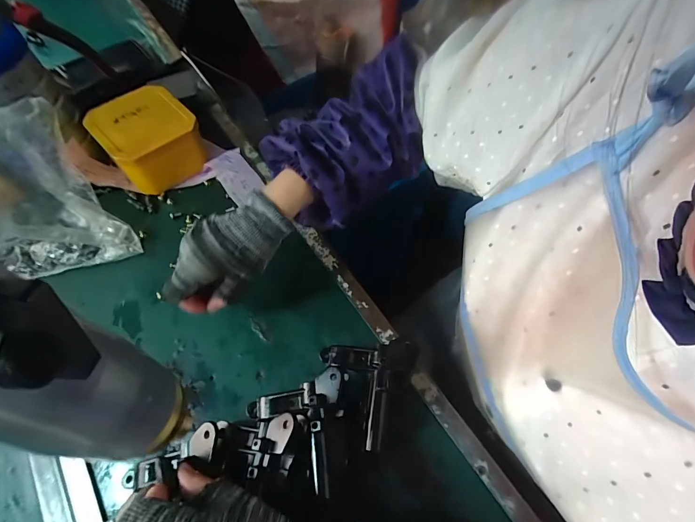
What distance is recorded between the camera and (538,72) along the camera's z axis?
8.14 inches

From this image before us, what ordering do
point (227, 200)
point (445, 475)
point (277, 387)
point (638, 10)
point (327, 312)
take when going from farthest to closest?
point (227, 200), point (327, 312), point (277, 387), point (445, 475), point (638, 10)

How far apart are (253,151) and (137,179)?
0.472ft

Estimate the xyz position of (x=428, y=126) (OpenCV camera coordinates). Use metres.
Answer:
(0.067, -0.109, 0.284)

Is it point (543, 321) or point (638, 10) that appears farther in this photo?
point (543, 321)

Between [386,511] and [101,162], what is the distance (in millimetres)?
501

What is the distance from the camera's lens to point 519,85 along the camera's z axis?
222 mm

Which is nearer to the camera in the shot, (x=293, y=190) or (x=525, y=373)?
(x=525, y=373)

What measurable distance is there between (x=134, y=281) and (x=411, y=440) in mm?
330

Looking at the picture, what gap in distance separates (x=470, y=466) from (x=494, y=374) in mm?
103

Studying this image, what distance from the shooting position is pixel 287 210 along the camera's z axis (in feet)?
1.007

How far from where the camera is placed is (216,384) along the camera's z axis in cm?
34.0

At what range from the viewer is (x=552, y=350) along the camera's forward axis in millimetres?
224

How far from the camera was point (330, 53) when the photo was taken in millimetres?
944

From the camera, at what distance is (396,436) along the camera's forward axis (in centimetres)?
31.7

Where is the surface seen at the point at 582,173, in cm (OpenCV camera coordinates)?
(13.6, -5.1, 19.8)

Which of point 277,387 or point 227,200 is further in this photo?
point 227,200

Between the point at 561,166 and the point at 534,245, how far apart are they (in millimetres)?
56

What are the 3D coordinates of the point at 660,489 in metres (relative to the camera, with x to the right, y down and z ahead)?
(0.163, 0.119, 0.174)

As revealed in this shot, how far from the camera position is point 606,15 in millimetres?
175

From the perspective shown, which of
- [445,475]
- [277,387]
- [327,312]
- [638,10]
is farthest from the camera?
[327,312]

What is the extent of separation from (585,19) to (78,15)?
0.925 meters

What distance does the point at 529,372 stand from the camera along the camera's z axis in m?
0.237
